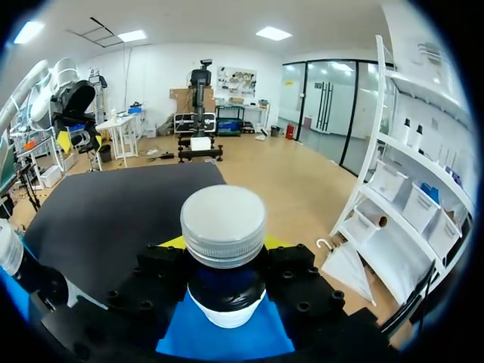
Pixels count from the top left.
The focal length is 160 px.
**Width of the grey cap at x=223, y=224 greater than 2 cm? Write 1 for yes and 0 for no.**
1

